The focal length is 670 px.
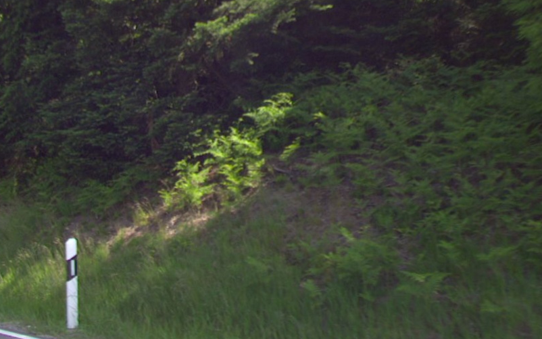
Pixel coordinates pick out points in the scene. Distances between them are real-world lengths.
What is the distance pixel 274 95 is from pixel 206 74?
2041mm

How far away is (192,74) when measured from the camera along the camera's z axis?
12369 mm

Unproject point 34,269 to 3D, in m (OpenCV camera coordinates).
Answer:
(-4.12, 1.69, 11.30)

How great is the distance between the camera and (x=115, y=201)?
12.0m

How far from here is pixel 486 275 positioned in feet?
25.0

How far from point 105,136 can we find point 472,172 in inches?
249

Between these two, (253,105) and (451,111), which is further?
(253,105)

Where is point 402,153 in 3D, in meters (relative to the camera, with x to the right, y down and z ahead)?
(1.91, -0.23, 10.31)

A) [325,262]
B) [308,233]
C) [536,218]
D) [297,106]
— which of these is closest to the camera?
[536,218]

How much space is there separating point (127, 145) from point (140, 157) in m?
0.73

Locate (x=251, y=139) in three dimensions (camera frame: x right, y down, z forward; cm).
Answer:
(-35, -50, 1165)

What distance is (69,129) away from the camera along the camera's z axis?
43.0 feet

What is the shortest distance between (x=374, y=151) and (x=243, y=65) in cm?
376

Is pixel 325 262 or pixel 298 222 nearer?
pixel 325 262

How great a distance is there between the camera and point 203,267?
30.7ft

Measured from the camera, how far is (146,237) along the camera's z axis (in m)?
11.0

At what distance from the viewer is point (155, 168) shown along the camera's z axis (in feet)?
40.2

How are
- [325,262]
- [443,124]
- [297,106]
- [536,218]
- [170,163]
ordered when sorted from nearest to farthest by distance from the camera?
[536,218]
[325,262]
[443,124]
[170,163]
[297,106]

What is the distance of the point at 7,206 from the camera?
1445 cm

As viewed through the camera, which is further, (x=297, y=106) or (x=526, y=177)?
(x=297, y=106)

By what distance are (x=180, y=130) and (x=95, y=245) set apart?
242 centimetres

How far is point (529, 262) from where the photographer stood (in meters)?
7.52

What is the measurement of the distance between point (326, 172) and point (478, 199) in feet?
7.86
